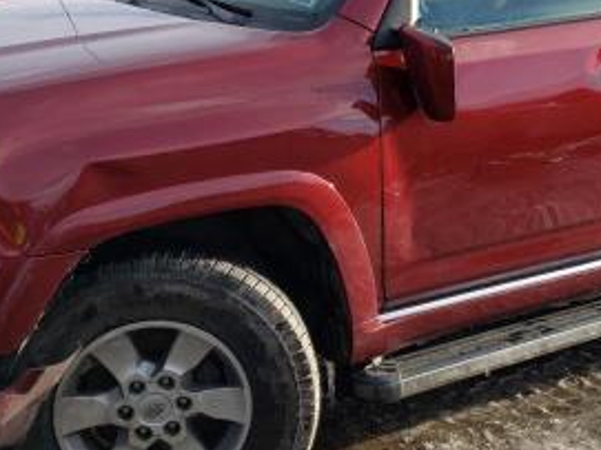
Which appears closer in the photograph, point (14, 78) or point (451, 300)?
point (14, 78)

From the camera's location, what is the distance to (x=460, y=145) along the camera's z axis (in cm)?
343

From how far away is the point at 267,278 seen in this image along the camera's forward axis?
11.0ft

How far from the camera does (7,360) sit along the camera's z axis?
2943 mm

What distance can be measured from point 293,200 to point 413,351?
0.78 m

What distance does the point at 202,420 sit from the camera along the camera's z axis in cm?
333

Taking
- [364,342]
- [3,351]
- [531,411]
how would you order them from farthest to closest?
1. [531,411]
2. [364,342]
3. [3,351]

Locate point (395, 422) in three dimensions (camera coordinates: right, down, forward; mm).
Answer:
(334, 690, 4029)

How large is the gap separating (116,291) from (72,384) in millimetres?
310

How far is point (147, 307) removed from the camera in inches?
121

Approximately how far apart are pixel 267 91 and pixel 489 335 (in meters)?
1.16

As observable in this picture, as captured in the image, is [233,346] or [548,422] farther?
[548,422]

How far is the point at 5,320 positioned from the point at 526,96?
168 cm

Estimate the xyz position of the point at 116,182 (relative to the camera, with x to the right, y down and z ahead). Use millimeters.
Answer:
(-464, -107, 2941)

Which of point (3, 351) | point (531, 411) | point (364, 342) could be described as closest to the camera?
point (3, 351)

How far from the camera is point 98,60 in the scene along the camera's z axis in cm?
310

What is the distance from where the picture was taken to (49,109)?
2902mm

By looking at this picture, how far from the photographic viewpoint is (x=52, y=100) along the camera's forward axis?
2.92m

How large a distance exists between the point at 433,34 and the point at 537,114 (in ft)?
1.58

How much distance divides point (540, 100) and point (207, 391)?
135cm

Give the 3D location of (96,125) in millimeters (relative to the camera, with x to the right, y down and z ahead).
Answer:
(-511, -251, 2922)

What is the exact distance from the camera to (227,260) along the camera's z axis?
3.23 m

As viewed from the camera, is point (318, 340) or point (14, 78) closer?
point (14, 78)
